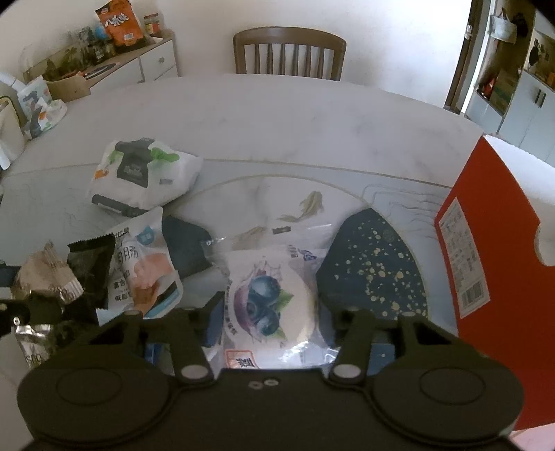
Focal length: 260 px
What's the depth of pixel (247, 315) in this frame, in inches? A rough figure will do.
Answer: roughly 5 inches
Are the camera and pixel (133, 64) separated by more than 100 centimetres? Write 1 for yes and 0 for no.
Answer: 0
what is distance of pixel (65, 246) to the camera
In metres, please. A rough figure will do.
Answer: roughly 0.20 metres
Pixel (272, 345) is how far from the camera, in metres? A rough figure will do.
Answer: roughly 0.12 metres
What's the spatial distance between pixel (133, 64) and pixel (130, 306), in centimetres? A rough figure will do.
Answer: roughly 88 centimetres
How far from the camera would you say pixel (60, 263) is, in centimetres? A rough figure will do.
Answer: roughly 14 centimetres
